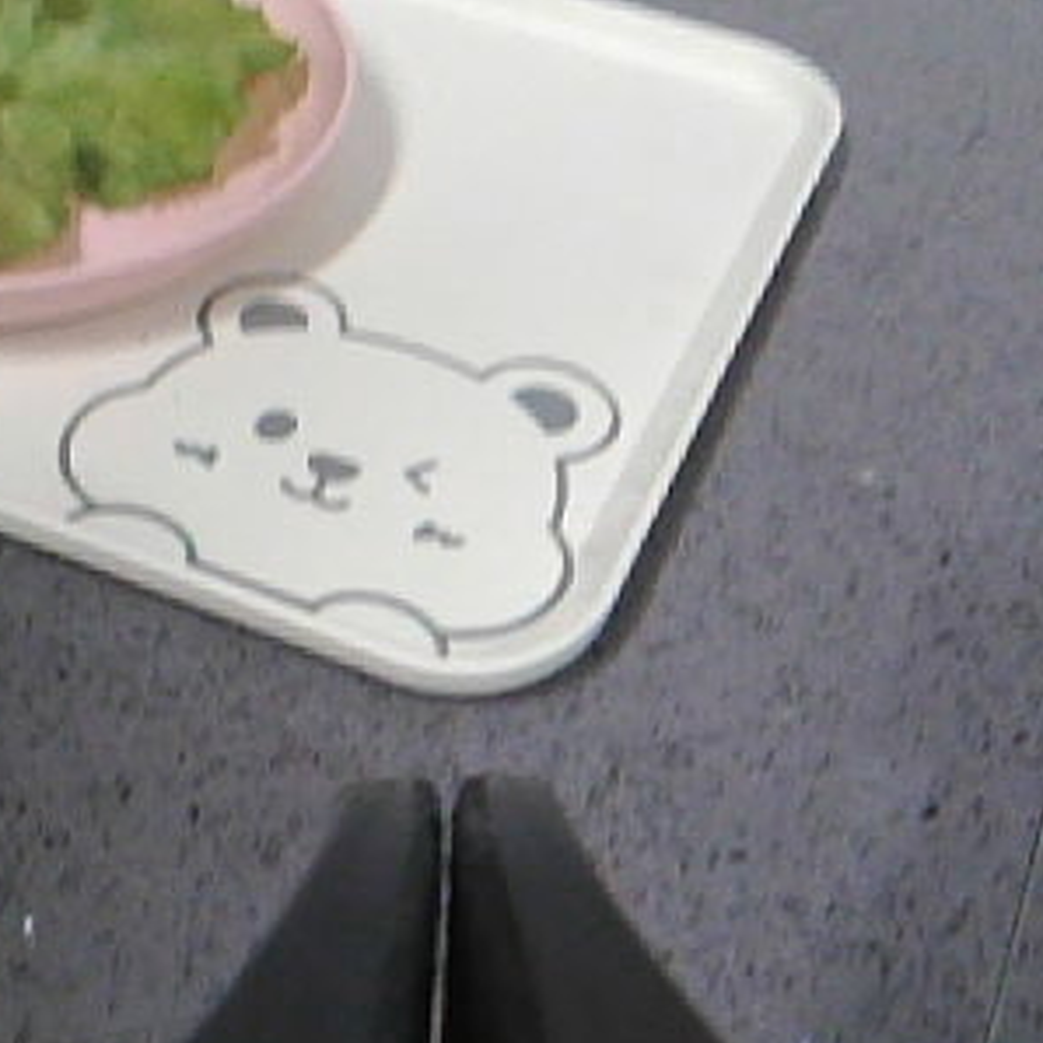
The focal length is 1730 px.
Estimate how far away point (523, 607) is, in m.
0.356
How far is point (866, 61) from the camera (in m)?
0.549
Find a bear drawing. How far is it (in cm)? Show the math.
Pixel: (323, 460)
Opposite edges: (127, 385), (563, 529)
Apparent size = sqrt((563 - 127)^2 + (529 - 385)^2) = 459 px
Real size ≈ 10.5 cm
Distance from the camera = focal length * real size / apparent size = 1730 * 10.5 / 459 = 39.6 cm
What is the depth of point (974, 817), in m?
0.331
